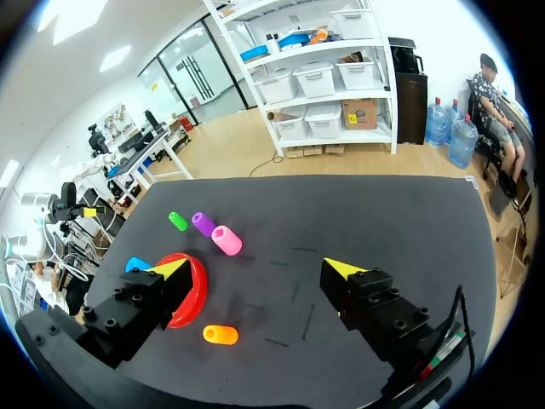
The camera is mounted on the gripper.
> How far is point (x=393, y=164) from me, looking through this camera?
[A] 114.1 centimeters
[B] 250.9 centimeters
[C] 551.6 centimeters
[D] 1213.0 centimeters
[A] 114.1 centimeters
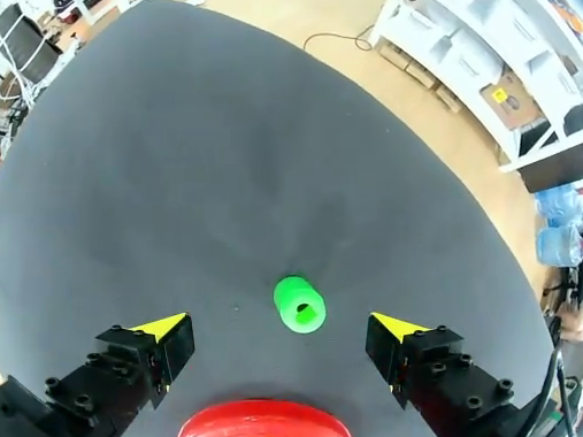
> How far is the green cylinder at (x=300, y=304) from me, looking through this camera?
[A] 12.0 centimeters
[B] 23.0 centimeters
[A] 12.0 centimeters
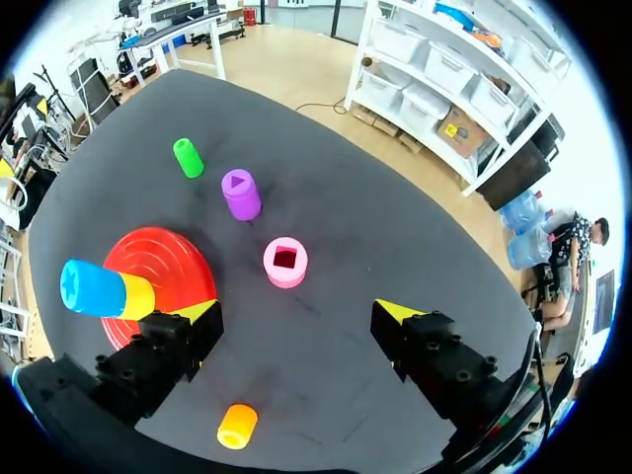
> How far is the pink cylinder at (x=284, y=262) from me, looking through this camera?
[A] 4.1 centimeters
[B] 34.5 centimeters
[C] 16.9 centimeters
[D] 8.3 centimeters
[C] 16.9 centimeters
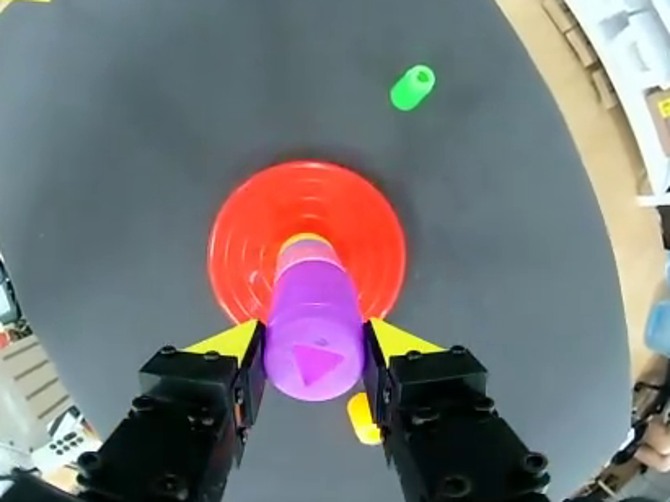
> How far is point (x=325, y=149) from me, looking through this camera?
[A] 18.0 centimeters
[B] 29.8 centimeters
[B] 29.8 centimeters
